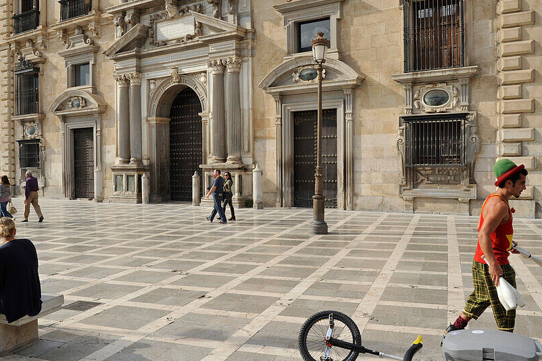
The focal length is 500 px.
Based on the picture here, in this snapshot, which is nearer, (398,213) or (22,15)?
(398,213)

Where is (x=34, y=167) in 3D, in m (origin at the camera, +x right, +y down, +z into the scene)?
(-11.99, -0.63, 24.89)

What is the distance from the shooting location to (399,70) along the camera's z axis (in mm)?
15850

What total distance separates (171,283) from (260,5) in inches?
546

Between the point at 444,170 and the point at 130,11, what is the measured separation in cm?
1426

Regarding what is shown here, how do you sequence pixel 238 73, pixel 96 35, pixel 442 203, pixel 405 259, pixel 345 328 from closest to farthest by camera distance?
1. pixel 345 328
2. pixel 405 259
3. pixel 442 203
4. pixel 238 73
5. pixel 96 35

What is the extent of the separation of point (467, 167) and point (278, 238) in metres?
6.94

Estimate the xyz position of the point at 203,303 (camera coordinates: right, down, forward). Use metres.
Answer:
(-0.78, 1.43, 5.83)

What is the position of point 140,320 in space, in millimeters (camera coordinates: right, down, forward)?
(-1365, 1464, 5222)

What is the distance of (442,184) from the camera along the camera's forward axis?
15.3 meters

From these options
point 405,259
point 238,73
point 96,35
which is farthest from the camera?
point 96,35

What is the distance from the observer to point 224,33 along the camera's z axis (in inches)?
719

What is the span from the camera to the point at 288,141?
17.8 metres

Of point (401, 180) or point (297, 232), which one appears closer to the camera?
point (297, 232)

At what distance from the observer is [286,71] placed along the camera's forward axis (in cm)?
1741

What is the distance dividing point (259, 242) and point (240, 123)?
894cm

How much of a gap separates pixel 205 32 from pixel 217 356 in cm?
1657

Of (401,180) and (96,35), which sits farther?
(96,35)

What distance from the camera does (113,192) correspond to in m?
21.6

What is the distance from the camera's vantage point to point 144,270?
761cm

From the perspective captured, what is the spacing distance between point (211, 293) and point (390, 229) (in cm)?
679

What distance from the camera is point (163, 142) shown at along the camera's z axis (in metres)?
21.2

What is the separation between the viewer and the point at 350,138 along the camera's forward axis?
16.5 metres
